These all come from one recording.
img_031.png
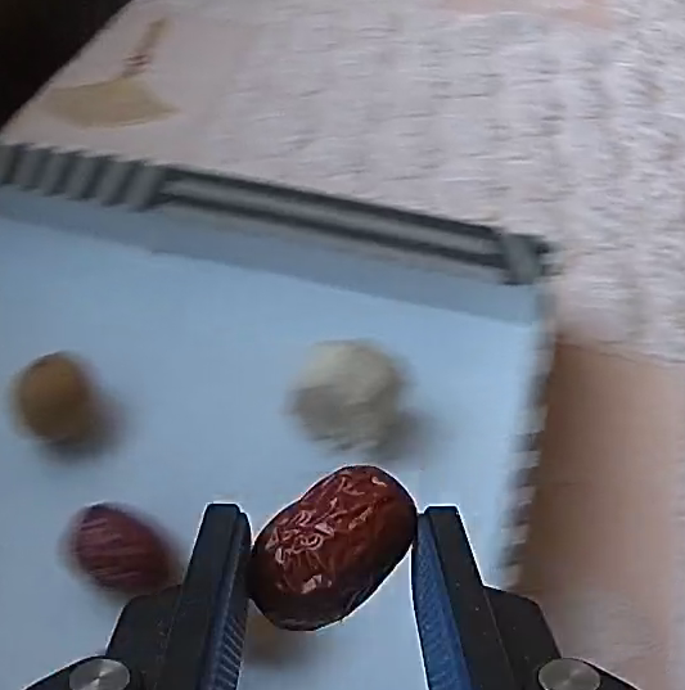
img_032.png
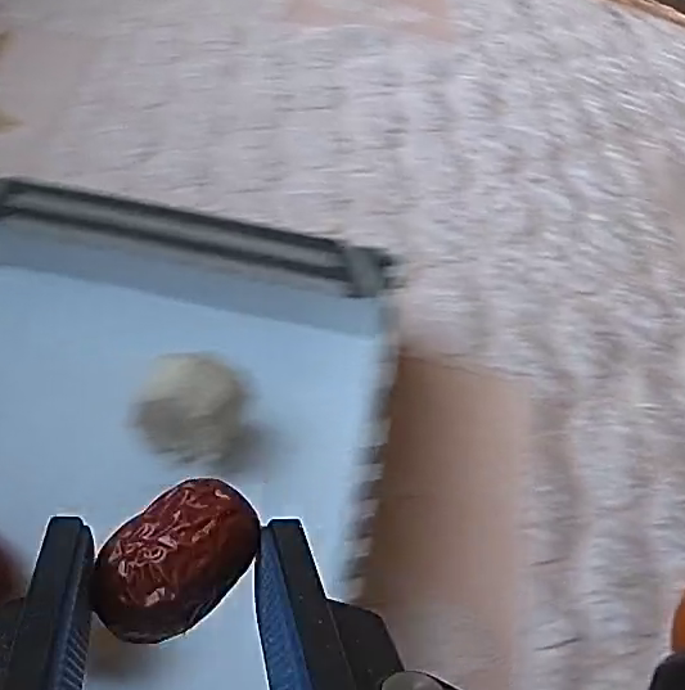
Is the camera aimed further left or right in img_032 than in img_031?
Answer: right
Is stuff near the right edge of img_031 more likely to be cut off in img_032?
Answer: no
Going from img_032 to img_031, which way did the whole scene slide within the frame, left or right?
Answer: right
